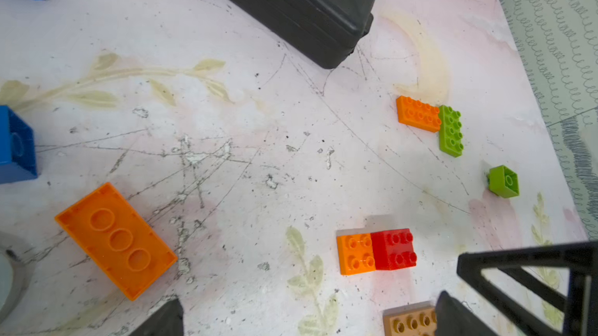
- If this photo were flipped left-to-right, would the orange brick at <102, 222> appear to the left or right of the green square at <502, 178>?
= right
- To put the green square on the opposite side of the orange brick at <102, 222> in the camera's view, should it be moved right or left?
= left
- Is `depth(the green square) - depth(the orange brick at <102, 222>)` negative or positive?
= positive
